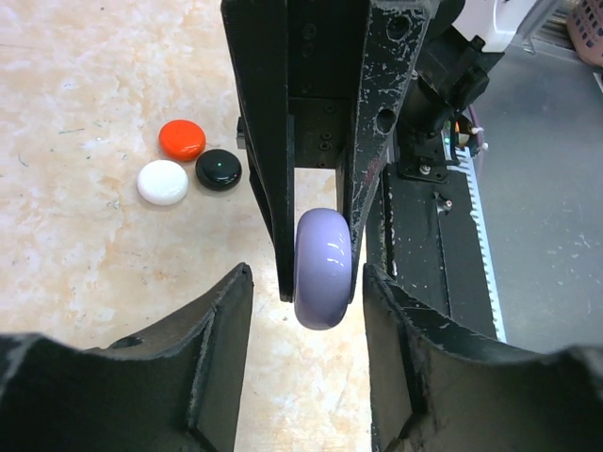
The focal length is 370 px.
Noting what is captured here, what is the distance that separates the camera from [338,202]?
0.179 meters

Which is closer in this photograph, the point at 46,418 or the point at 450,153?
the point at 46,418

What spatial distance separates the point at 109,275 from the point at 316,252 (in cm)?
27.5

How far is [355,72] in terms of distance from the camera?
145 mm

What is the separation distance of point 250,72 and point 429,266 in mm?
341

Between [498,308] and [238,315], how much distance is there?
38.7 centimetres

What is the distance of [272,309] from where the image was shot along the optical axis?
1.166 feet

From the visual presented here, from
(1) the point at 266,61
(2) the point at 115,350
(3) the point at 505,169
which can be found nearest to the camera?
(2) the point at 115,350

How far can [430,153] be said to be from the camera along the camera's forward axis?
0.486m

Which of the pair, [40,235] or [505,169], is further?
[505,169]

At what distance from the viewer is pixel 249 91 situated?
0.137 meters

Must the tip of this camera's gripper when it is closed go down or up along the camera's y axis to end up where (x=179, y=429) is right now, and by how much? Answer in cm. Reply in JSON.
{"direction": "down", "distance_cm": 1.9}

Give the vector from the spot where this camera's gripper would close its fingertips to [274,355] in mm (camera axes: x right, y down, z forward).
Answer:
(-30, 99, 188)

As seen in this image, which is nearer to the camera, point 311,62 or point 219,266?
point 311,62

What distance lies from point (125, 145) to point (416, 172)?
0.344 meters

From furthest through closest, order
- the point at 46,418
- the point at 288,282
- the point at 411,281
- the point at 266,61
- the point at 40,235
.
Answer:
the point at 411,281
the point at 40,235
the point at 288,282
the point at 266,61
the point at 46,418

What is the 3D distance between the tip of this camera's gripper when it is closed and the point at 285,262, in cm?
1.3

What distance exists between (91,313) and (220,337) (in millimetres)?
281

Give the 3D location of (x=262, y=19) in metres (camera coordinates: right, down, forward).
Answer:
(-0.015, -0.069, 0.122)

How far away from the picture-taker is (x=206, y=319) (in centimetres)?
9.0

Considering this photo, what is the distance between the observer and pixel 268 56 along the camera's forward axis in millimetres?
129

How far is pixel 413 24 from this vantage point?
0.124 metres

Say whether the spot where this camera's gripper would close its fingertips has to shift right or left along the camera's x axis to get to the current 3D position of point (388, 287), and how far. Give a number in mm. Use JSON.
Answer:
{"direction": "right", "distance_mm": 25}

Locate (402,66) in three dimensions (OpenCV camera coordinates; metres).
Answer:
(0.035, -0.058, 0.133)

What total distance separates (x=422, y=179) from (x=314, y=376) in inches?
10.82

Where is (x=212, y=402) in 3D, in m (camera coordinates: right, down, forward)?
(-0.022, 0.041, 0.086)

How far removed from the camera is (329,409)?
0.328 metres
